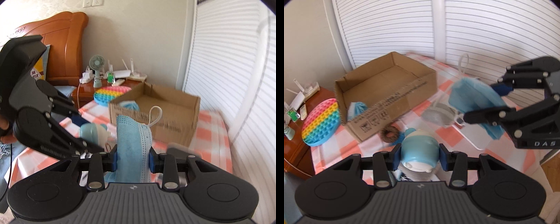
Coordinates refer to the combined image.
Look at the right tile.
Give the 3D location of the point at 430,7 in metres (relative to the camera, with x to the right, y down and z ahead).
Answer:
(0.040, -0.431, 0.371)

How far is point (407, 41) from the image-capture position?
0.55 metres

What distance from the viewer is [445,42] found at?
0.44 meters

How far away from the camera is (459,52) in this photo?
44.8cm

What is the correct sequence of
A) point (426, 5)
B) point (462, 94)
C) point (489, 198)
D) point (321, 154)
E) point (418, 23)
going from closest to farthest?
point (489, 198) < point (462, 94) < point (321, 154) < point (426, 5) < point (418, 23)

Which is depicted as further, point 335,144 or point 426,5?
point 426,5

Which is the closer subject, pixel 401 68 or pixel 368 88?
pixel 368 88

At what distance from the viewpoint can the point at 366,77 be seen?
44.4 centimetres

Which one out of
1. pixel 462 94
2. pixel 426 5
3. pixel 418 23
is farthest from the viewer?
pixel 418 23

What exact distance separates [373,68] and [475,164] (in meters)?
0.47

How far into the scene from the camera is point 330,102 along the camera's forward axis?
0.39 meters

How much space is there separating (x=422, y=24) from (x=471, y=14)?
223 mm

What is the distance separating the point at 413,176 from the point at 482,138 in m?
0.17

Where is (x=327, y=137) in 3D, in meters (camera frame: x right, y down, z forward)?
(-0.270, 0.062, 0.298)

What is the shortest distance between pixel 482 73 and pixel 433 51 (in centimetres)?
22.7

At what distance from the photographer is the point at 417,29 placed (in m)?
0.48

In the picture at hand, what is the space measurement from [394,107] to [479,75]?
386 millimetres

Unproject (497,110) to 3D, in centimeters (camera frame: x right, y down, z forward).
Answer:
(7.6, -0.5, 11.0)

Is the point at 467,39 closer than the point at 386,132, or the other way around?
the point at 386,132

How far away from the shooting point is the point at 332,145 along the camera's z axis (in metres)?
0.29

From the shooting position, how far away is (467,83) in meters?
0.12

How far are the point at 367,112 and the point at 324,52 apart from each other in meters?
0.84

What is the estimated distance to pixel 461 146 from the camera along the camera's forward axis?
262 millimetres
